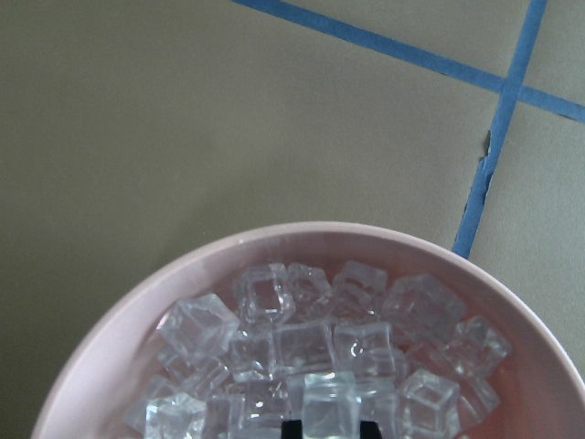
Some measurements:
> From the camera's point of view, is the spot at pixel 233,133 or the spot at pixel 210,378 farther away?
The spot at pixel 233,133 is more distant.
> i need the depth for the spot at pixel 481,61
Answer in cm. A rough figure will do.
Approximately 25 centimetres.
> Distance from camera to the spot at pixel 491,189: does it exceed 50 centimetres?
No
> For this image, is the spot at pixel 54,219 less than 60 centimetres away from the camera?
Yes
